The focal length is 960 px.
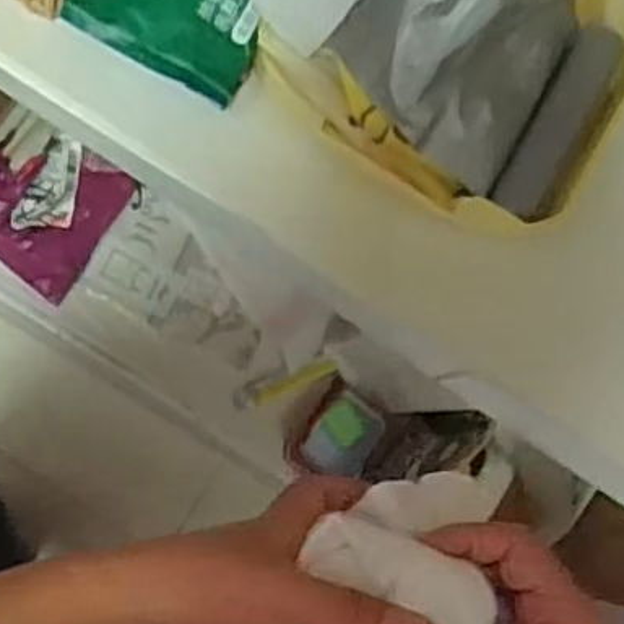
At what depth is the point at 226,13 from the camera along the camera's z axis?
0.517m

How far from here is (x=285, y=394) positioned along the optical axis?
1153mm

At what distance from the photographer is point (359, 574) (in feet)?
1.186

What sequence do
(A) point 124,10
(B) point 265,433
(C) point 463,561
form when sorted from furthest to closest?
1. (B) point 265,433
2. (A) point 124,10
3. (C) point 463,561

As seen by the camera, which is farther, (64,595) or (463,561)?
(463,561)

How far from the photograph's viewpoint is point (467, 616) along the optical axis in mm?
374

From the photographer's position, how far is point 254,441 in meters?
1.150

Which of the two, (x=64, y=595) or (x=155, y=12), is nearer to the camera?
(x=64, y=595)

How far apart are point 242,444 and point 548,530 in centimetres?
35.8

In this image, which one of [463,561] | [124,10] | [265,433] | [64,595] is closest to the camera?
[64,595]

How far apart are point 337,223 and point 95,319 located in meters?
0.588

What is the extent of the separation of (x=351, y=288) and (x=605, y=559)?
0.552 m

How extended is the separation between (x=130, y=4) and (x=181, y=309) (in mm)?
665

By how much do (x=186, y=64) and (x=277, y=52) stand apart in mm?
51

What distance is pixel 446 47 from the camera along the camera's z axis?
0.529 metres

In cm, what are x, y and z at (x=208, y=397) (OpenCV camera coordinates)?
(-12.6, 10.4, 116.2)

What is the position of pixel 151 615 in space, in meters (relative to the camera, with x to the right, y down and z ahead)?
(-0.055, 0.105, 0.319)

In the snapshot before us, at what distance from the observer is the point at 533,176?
569 millimetres

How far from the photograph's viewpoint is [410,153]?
0.545 metres

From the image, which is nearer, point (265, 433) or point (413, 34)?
point (413, 34)

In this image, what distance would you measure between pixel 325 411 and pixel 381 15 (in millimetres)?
684

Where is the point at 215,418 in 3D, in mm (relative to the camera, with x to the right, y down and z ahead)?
(-118, 130, 1161)

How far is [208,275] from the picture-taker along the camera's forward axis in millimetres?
1169
